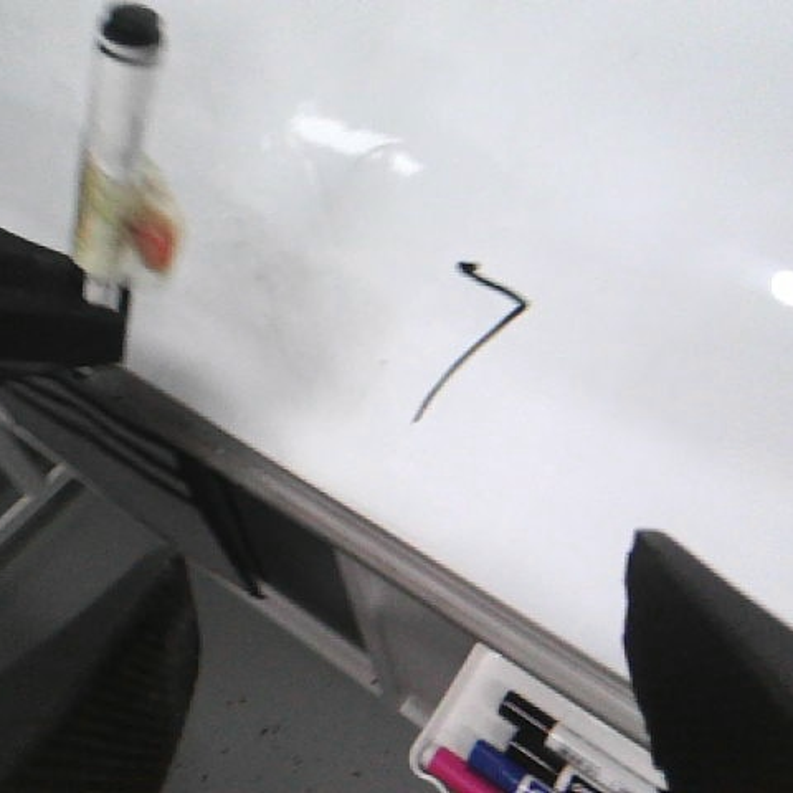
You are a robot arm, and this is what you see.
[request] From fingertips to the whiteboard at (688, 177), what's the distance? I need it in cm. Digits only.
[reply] 19.7
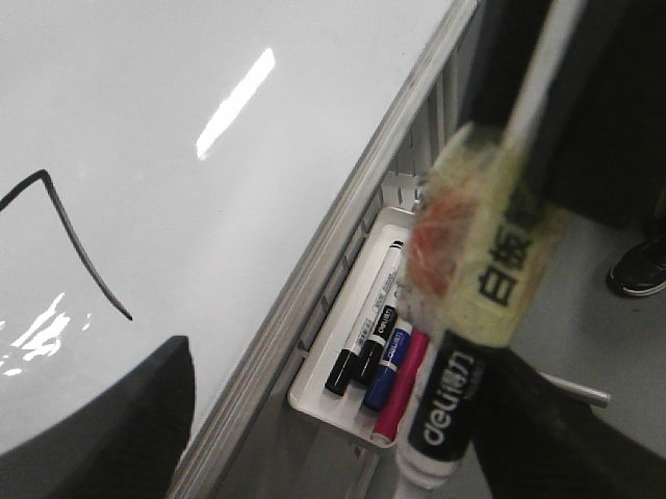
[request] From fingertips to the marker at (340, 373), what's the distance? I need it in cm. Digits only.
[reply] 27.8
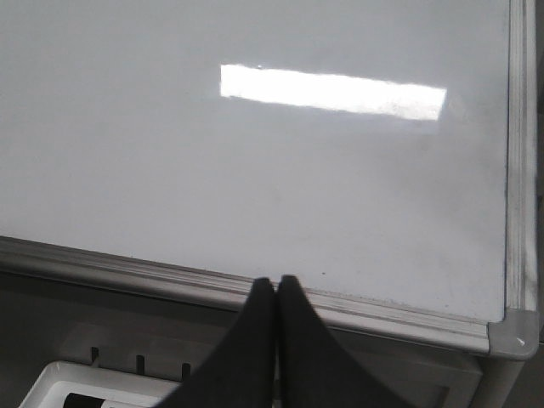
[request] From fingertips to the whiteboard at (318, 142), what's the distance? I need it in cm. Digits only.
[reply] 18.9
